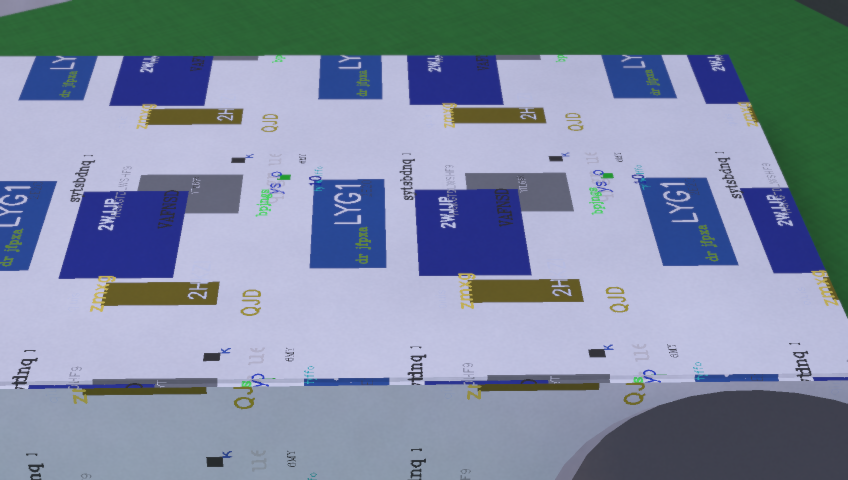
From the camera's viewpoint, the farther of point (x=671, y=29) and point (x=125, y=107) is point (x=671, y=29).
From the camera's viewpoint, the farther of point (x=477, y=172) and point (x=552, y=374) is point (x=477, y=172).
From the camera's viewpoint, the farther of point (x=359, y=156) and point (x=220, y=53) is point (x=220, y=53).
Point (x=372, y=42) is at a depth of 0.474 m.
